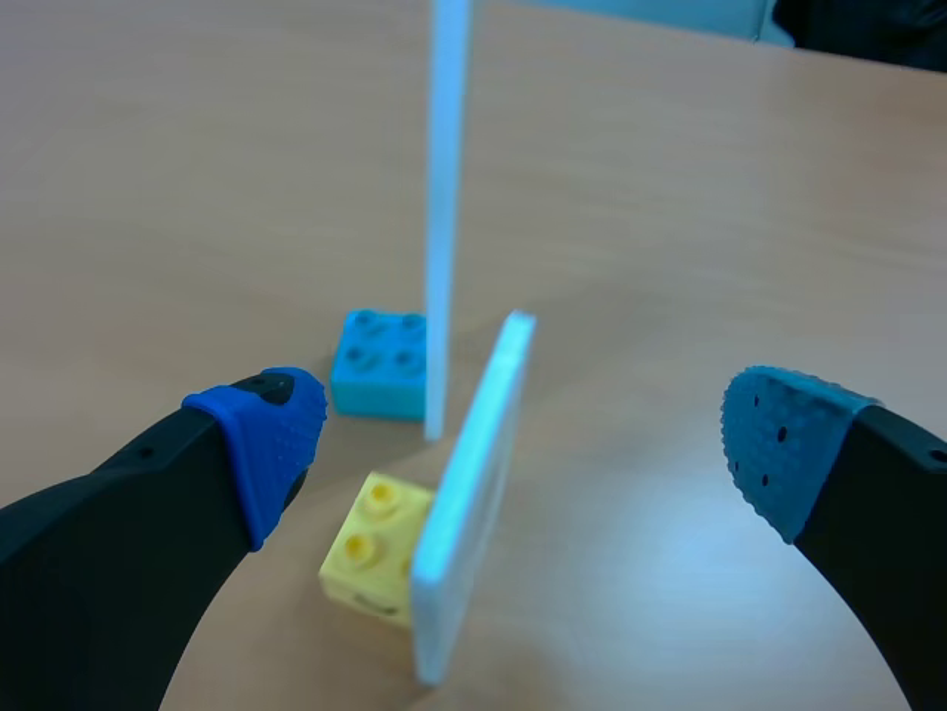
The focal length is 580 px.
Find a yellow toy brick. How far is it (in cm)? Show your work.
Pixel: (369, 563)
Opposite edges: (360, 610), (397, 479)
Apparent span = √((397 - 360)² + (610 - 479)²) = 136 px
Real span ≈ 3.5 cm
Depth = focal length · real span / apparent span = 580 · 3.5 / 136 = 14.9 cm
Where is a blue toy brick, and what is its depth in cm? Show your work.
Pixel: (378, 363)
Opposite edges: (375, 417), (383, 312)
Apparent span = √((383 - 375)² + (417 - 312)²) = 105 px
Real span ≈ 3.3 cm
Depth = focal length · real span / apparent span = 580 · 3.3 / 105 = 18.2 cm
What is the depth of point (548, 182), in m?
0.287
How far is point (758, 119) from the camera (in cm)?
35.5
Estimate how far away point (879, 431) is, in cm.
8.2
